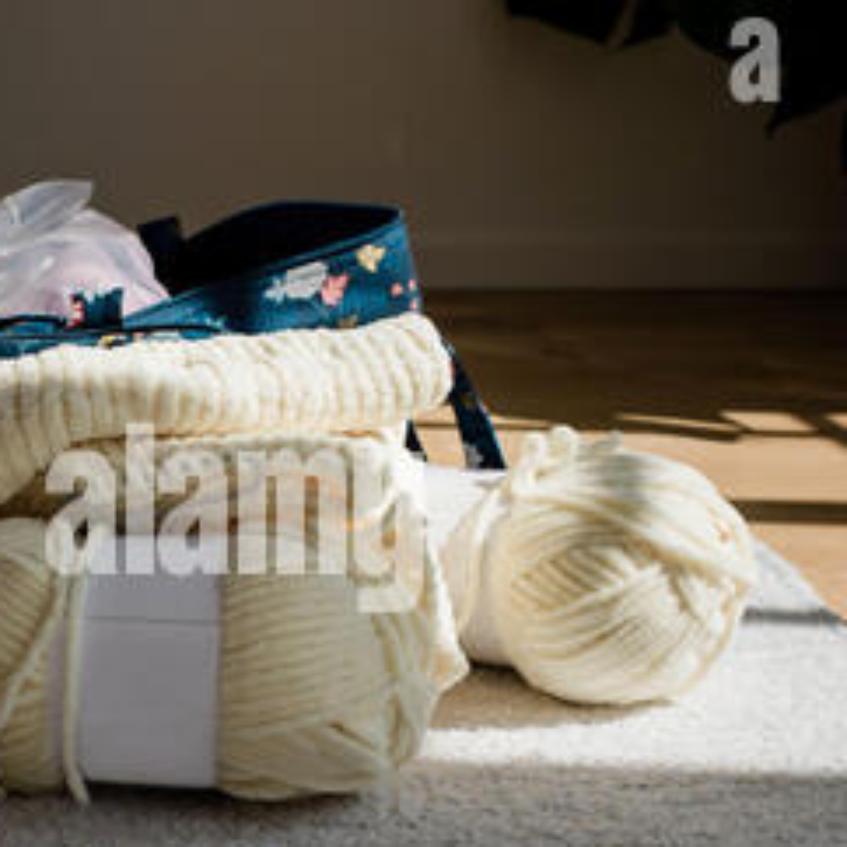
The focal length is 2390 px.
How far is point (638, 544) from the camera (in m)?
0.97
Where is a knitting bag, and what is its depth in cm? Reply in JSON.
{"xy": [204, 302], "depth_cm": 109.2}
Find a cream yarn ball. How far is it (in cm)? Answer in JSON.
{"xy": [271, 673], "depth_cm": 90.3}
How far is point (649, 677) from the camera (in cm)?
99.3
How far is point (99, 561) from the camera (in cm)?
92.2
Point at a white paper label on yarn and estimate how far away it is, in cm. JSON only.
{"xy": [145, 673], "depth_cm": 90.7}
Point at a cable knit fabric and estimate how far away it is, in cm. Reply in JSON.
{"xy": [218, 481], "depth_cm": 96.5}
